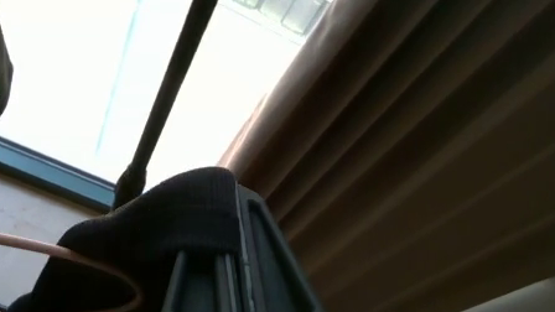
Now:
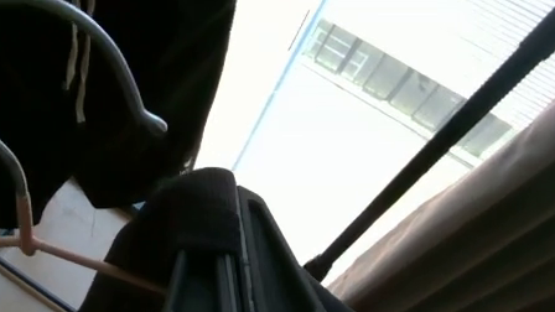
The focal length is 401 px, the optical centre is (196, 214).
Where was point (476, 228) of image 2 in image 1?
[305, 111]
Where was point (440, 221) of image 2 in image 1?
[273, 109]
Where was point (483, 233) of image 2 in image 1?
[312, 114]
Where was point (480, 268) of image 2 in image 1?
[316, 150]
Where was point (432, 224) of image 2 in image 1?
[268, 114]
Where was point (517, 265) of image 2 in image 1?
[345, 141]
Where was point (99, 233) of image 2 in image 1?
out of view
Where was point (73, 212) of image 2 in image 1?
out of view
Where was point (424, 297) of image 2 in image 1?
[274, 189]
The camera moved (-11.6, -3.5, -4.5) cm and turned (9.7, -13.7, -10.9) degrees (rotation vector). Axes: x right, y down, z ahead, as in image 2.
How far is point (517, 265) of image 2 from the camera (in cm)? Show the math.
In image 1: (345, 141)
Lens distortion: too large to triangulate
Depth by eye ≈ 66.4 cm
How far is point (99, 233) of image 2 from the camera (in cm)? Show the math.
In image 1: out of view, so can't triangulate
Depth by eye ≈ 135.1 cm
